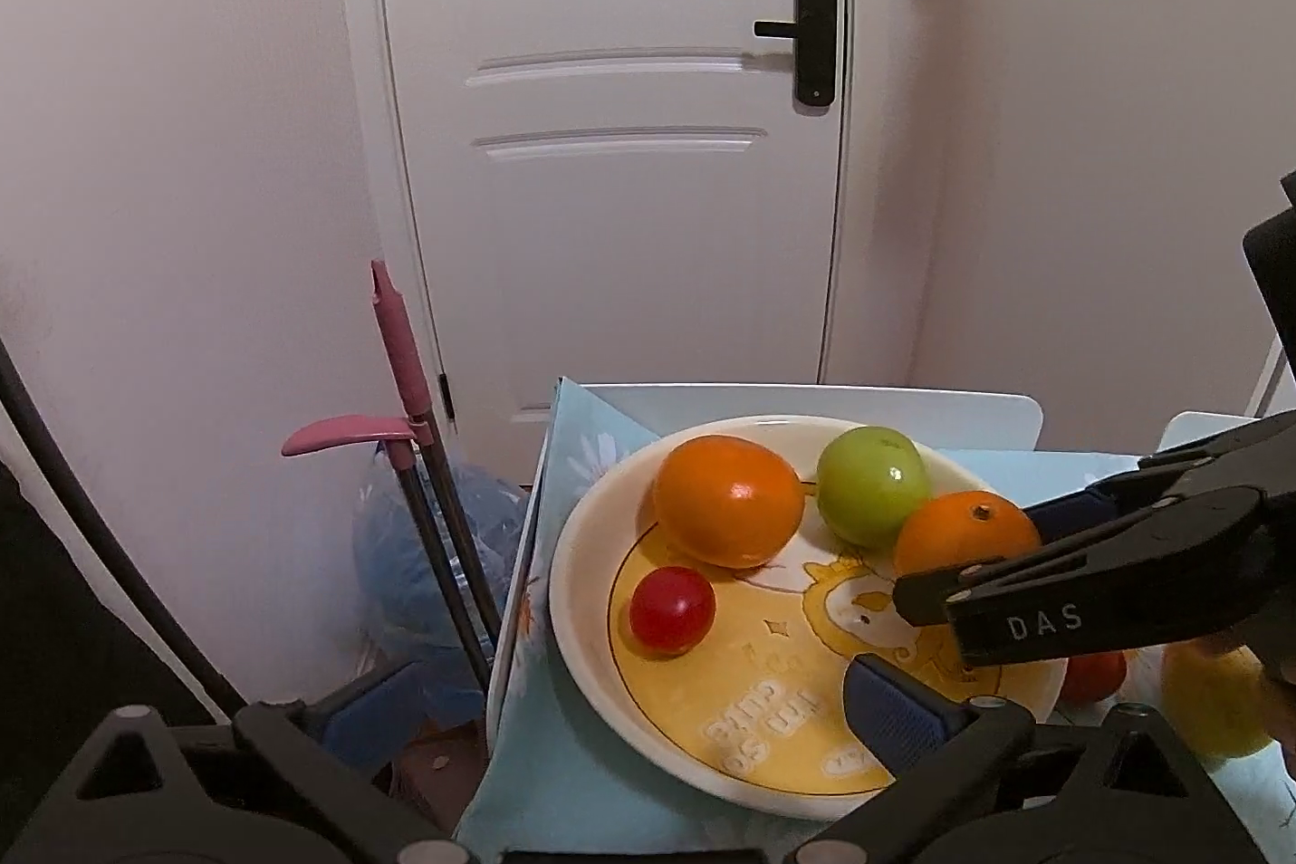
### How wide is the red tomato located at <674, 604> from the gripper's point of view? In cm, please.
3.1 cm

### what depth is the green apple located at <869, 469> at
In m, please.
0.262 m

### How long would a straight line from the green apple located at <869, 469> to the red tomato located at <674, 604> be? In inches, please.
3.9 in

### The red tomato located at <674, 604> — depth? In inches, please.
9.4 in

